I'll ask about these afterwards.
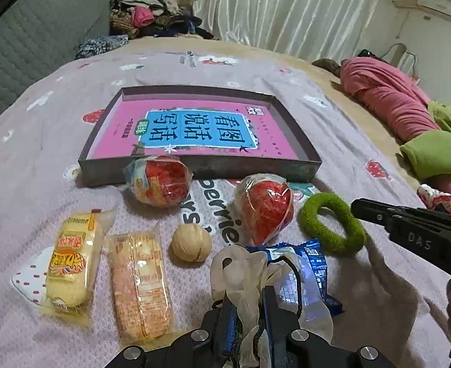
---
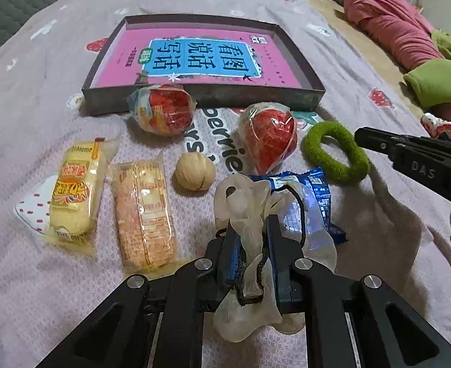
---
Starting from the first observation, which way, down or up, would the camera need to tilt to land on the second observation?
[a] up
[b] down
[b]
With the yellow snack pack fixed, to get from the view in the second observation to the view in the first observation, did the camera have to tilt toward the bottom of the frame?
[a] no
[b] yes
[a]
